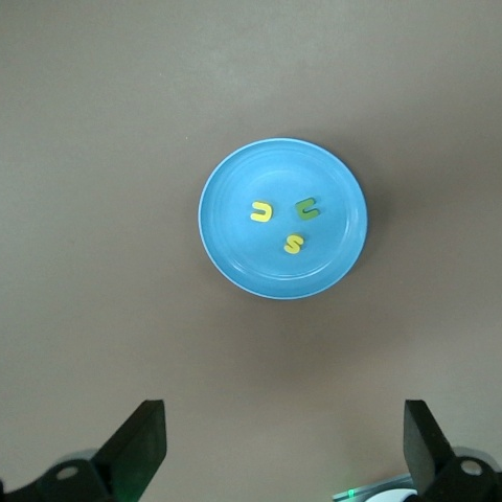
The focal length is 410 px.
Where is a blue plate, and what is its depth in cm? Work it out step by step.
Location: (279, 173)
Edges: (198, 218), (366, 218)
Apparent span = 366 - 198 = 168 px
Real span ≈ 19.7 cm
Distance = focal length × real span / apparent span = 410 × 19.7 / 168 = 48.1 cm
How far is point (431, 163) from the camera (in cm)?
48.0
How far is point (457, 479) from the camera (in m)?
0.099
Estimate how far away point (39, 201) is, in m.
0.484
